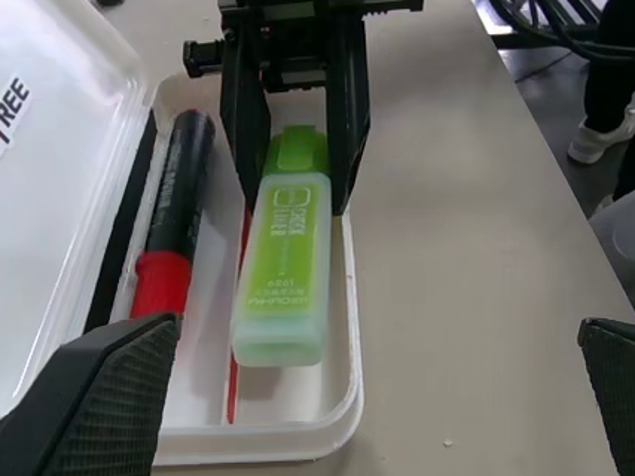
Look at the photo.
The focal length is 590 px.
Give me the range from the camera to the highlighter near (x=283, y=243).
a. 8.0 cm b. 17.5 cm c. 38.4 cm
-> b
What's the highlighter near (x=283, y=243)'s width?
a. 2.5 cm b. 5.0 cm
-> a
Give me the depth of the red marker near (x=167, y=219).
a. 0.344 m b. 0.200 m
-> b
